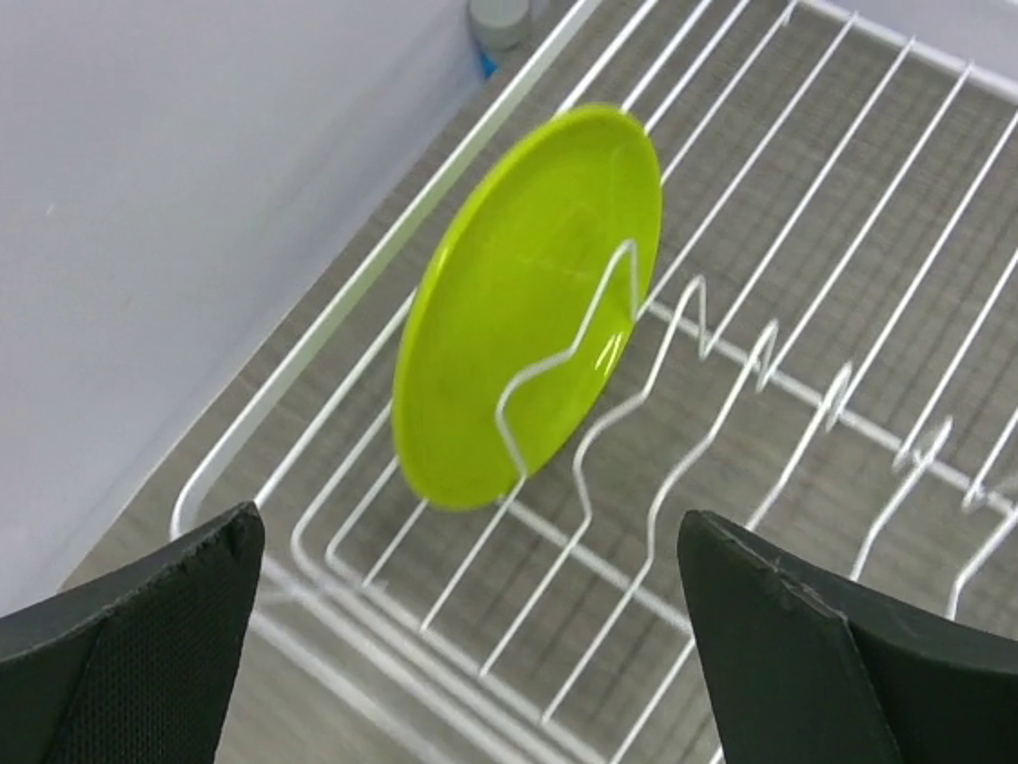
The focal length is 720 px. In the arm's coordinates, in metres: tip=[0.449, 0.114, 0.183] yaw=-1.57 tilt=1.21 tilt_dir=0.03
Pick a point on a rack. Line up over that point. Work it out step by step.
Rack: at (873, 171)
Where the gripper would land: (510, 605)
Gap right in the picture ≈ 0.179 m
Gap up in the picture ≈ 0.201 m
Picture right, in the arm's axes = (cos(yaw), sin(yaw)) = (cos(-1.57), sin(-1.57)) = (0.001, -1.000)
Picture up, in the arm's axes = (-sin(yaw), cos(yaw)) = (1.000, 0.001)
Move = gap right × picture right + gap up × picture up = 0.179 × (0.001, -1.000) + 0.201 × (1.000, 0.001) = (0.201, -0.179) m
Goal = tip + move = (0.449, 0.114) + (0.201, -0.179) = (0.650, -0.065) m
Distance to move = √(0.201² + (-0.179)²) = 0.269 m
Lined up to begin with (within 0.02 m)? 0.269 ≥ 0.02, so no
